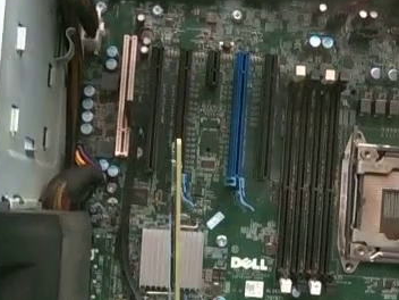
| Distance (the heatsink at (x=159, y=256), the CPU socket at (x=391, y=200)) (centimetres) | 17 |
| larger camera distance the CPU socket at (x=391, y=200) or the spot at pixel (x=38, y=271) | CPU socket at (x=391, y=200) |
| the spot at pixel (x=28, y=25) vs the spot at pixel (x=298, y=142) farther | spot at pixel (x=298, y=142) |
